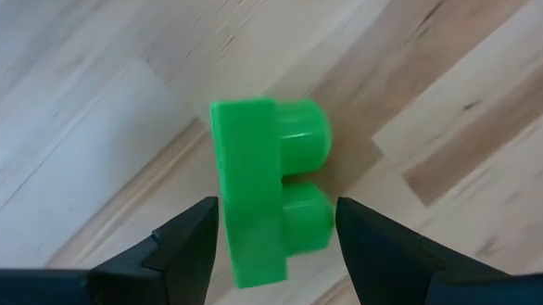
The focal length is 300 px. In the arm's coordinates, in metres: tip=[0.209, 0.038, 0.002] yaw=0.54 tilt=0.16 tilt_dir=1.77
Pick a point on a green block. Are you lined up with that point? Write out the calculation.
Green block: pixel (267, 191)
Where the gripper would land: (283, 212)
Gap right in the image ≈ -0.008 m
Gap up in the image ≈ 0.010 m
Image right, in the arm's axes = (cos(yaw), sin(yaw)) = (cos(0.54), sin(0.54)) = (0.858, 0.514)
Image up, in the arm's axes = (-sin(yaw), cos(yaw)) = (-0.514, 0.858)
Move = gap right × image right + gap up × image up = -0.008 × (0.858, 0.514) + 0.010 × (-0.514, 0.858) = (-0.012, 0.004) m
New position = tip + move = (0.209, 0.038) + (-0.012, 0.004) = (0.197, 0.042) m
Length of the move = √((-0.012)² + 0.004²) = 0.013 m
Lined up (within 0.02 m)? 0.013 < 0.02, so yes
